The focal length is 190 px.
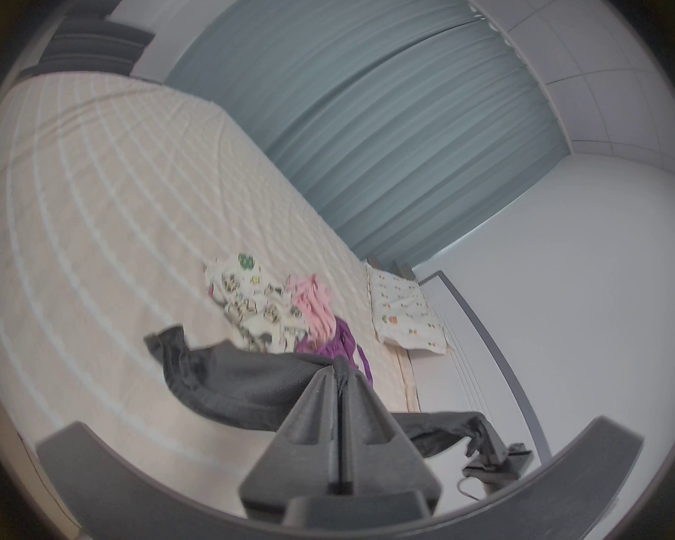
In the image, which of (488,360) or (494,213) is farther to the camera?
(494,213)

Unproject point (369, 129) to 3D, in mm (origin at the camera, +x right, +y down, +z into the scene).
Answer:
(245, -1082, 1237)

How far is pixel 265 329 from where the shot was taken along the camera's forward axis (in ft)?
1.01

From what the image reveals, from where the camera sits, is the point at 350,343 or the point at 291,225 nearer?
the point at 350,343

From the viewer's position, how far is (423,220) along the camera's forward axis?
59.64 inches

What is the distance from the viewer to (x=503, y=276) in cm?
90.1

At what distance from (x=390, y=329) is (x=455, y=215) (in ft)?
4.11

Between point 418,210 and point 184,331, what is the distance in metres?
1.66

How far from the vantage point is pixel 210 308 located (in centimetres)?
30.9

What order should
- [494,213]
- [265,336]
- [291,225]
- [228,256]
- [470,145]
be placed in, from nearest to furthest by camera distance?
[265,336] → [228,256] → [291,225] → [470,145] → [494,213]

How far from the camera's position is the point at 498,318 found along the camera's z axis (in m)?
0.76

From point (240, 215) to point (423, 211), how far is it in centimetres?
143.0

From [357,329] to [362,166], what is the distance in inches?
49.02

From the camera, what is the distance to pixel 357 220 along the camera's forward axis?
157.8 cm

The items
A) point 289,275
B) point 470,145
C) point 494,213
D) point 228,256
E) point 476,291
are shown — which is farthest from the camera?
point 494,213

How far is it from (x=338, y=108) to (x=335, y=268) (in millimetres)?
1263

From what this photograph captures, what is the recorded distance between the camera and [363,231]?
1618 millimetres

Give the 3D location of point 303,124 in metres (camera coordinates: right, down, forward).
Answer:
(-0.270, -1.157, 1.262)

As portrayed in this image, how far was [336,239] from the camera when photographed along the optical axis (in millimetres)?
1223

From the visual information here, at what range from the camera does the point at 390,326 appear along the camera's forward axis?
0.84 meters

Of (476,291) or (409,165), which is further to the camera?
(409,165)

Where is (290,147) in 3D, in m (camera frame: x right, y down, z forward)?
(-0.386, -1.000, 1.350)

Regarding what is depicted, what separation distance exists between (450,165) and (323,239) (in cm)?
122.5
